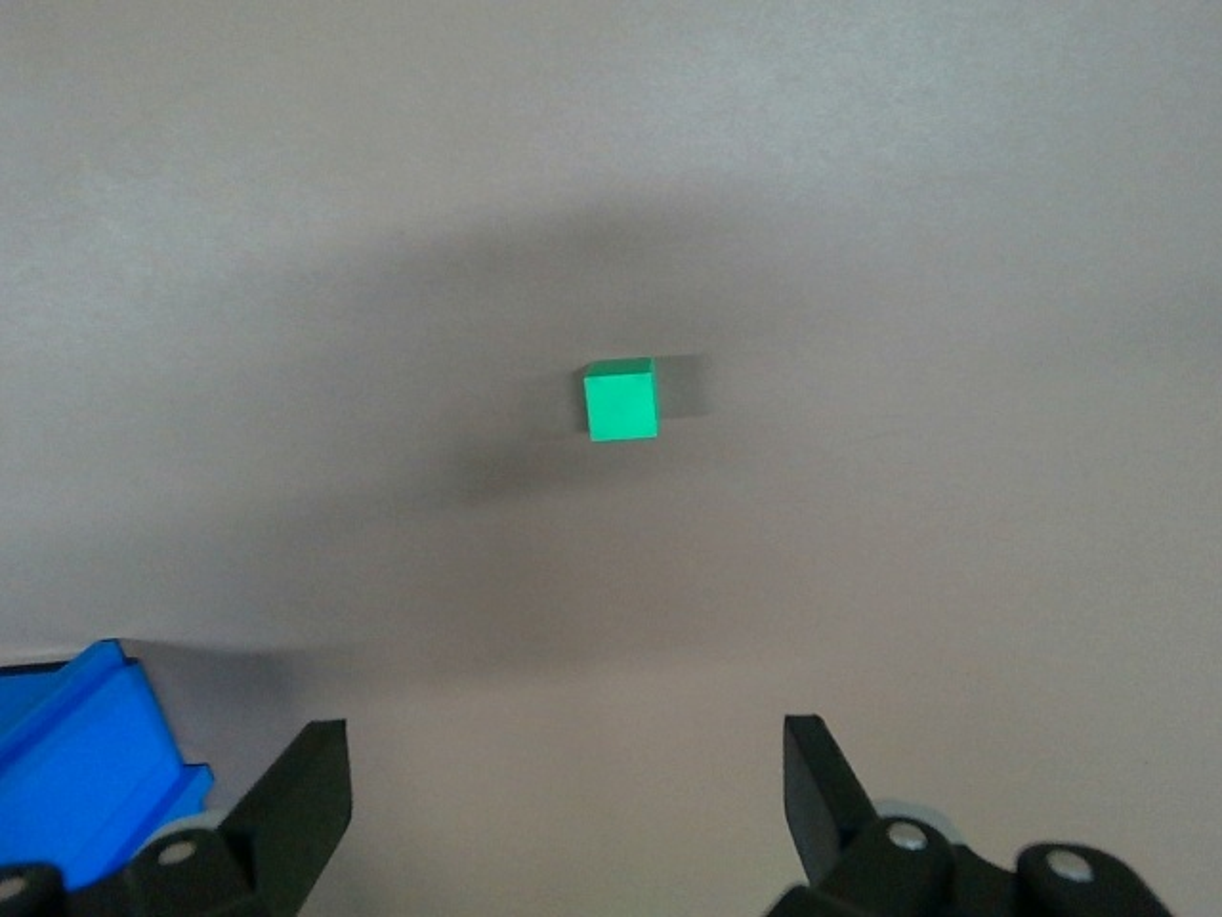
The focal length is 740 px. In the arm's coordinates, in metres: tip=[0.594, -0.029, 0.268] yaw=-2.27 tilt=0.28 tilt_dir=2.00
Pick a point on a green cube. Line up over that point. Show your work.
Green cube: at (621, 386)
Where the gripper would land: (644, 413)
Error right in the image ≈ -0.012 m
Error up in the image ≈ 0.015 m
Image right, in the arm's axes = (cos(yaw), sin(yaw)) = (cos(-2.27), sin(-2.27)) = (-0.644, -0.765)
Image up, in the arm's axes = (-sin(yaw), cos(yaw)) = (0.765, -0.644)
Move = error right × image right + error up × image up = -0.012 × (-0.644, -0.765) + 0.015 × (0.765, -0.644) = (0.019, 0.000) m
Goal = tip + move = (0.594, -0.029) + (0.019, 0.000) = (0.613, -0.029) m
Distance to move = √(0.019² + 0.000²) = 0.019 m
Lined up before moving (within 0.02 m)? 0.019 < 0.02, so yes
